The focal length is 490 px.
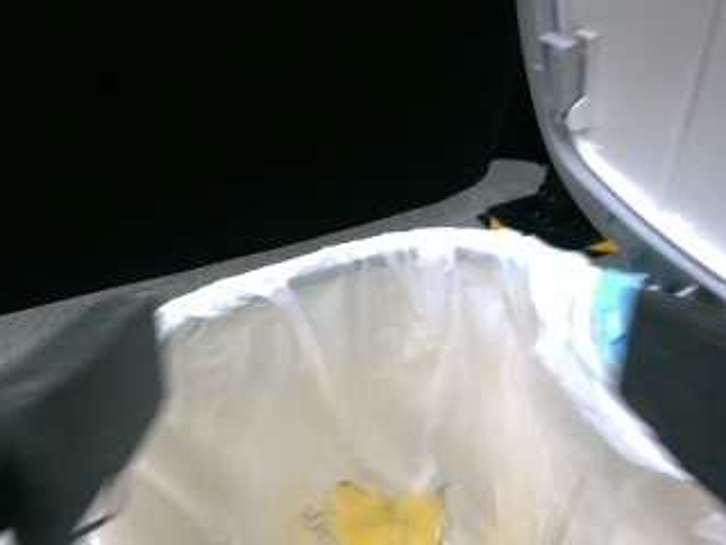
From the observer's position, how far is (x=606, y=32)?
15.8cm

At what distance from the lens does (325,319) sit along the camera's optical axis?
0.703 ft

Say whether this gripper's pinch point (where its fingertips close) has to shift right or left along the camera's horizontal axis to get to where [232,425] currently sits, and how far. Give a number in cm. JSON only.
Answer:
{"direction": "left", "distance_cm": 6.6}

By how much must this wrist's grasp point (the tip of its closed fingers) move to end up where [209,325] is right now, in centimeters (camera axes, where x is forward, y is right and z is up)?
(7.4, -6.3, -1.4)

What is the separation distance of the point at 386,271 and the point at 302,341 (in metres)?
0.048

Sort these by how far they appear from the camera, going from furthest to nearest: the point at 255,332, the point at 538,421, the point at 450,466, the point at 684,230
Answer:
the point at 450,466 → the point at 538,421 → the point at 255,332 → the point at 684,230

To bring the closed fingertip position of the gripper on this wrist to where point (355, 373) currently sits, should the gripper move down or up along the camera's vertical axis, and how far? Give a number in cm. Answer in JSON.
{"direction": "down", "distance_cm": 4.4}

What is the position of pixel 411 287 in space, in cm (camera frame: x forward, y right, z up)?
(21.9, 2.1, -0.7)

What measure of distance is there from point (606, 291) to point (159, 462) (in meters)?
0.182

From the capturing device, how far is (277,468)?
25.9cm

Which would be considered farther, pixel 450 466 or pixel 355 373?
pixel 450 466

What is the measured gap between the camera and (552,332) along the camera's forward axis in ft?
0.598

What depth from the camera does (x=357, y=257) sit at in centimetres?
20.4

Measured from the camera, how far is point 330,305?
211mm

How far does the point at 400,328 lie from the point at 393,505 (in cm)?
8.2

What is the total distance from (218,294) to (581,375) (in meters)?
0.132

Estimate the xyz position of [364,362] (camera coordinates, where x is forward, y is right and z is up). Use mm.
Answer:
(245, 0, -44)

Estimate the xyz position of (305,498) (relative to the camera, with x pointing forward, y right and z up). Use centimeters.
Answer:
(26.6, -3.2, -12.3)

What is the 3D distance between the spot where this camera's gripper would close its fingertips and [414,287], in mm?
108

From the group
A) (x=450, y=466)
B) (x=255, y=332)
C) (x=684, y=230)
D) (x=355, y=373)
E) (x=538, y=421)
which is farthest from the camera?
(x=450, y=466)

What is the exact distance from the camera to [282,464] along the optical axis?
0.260m

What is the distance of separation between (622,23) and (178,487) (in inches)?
9.36

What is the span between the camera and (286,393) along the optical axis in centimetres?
23.4

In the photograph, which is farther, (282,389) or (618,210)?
(282,389)

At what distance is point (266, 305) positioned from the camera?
194 mm

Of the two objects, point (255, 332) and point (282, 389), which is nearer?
point (255, 332)

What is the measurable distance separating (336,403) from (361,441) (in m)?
0.039
